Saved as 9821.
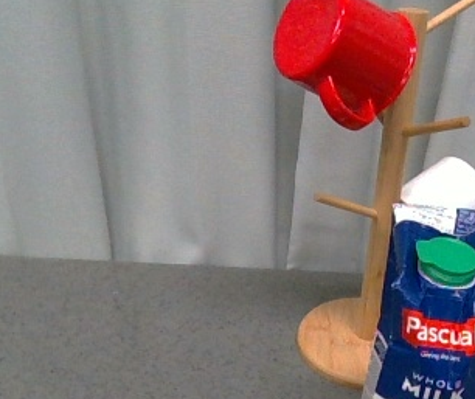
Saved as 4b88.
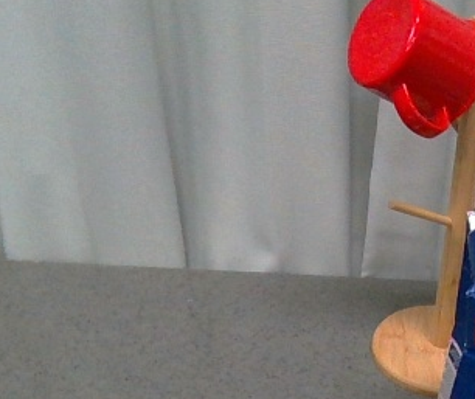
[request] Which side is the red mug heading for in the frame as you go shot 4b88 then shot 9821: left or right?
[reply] left
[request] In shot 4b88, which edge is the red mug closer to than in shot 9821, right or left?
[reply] right
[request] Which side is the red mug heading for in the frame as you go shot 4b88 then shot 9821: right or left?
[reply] left
